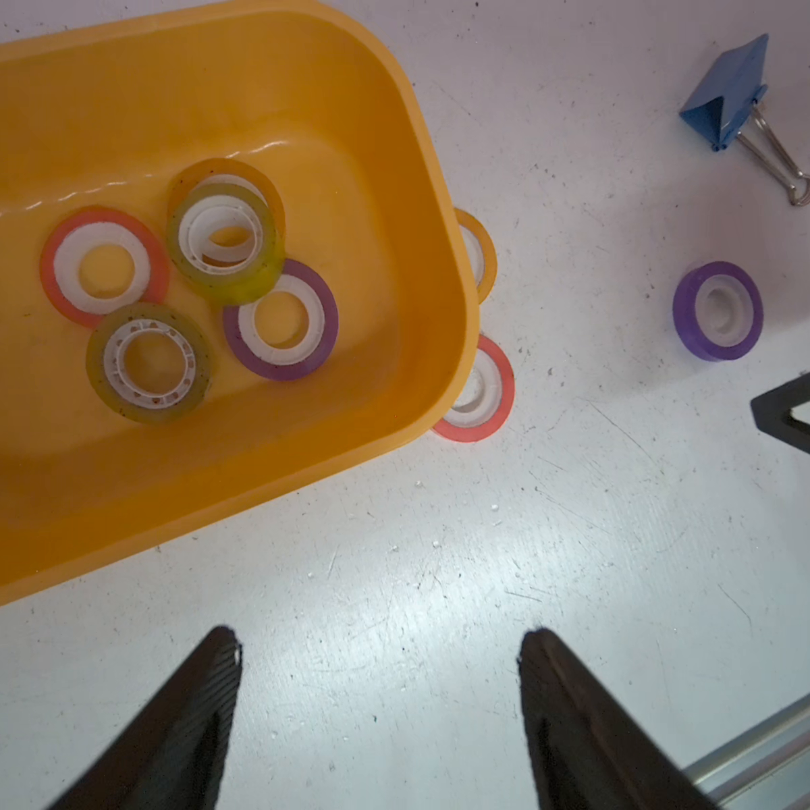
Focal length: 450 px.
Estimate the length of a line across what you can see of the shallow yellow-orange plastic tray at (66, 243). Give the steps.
Physical size ~ 16.7 cm
Endpoints: (24, 41), (132, 552)
Apparent size = sqrt((132 - 24)**2 + (552 - 41)**2) = 522 px
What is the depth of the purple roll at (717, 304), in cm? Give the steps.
Physical size ~ 5.3 cm
Endpoints: (714, 262), (722, 360)
Apparent size = sqrt((722 - 714)**2 + (360 - 262)**2) = 98 px
Depth = focal length * physical size / apparent size = 450 * 5.3 / 98 = 24.3 cm
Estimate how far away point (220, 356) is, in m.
0.221
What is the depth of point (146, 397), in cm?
20.0
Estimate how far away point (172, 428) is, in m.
0.216
